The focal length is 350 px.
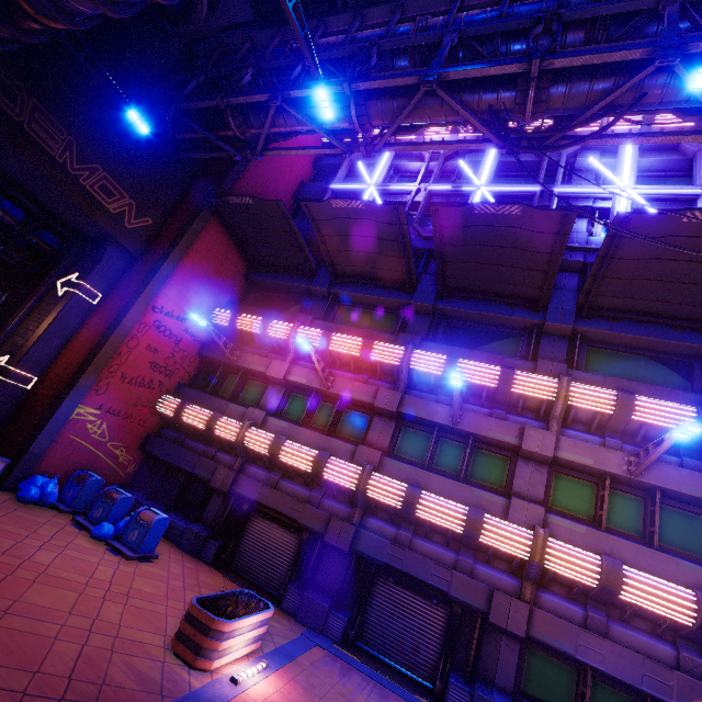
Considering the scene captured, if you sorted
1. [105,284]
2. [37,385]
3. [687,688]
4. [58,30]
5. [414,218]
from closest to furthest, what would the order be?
[687,688]
[58,30]
[37,385]
[105,284]
[414,218]

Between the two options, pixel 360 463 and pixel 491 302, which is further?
pixel 491 302

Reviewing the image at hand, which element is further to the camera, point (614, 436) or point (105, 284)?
point (105, 284)

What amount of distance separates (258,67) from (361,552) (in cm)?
1730

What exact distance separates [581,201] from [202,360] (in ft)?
60.1

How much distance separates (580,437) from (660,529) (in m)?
2.93

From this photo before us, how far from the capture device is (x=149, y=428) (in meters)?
15.2

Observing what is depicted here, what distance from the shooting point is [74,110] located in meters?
12.3

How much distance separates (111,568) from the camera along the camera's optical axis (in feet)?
28.9

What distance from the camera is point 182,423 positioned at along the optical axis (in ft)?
48.7

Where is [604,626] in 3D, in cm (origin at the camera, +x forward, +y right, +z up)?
(873, 632, -686)

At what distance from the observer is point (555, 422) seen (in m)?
11.1

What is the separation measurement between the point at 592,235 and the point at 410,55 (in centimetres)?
961

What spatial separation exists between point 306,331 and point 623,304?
37.6 feet

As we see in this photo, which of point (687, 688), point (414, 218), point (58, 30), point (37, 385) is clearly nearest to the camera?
point (687, 688)

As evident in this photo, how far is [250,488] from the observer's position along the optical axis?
12820 mm

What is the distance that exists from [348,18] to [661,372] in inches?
646

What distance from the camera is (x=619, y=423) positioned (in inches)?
415

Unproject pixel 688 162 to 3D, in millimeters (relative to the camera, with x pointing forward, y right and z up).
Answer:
(14555, 13986, 7800)

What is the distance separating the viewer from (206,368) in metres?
17.1

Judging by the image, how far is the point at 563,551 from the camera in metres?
9.09

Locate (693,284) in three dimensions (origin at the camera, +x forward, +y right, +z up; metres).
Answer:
(10.24, 10.00, 1.94)

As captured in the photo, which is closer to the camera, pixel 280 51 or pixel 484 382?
pixel 484 382
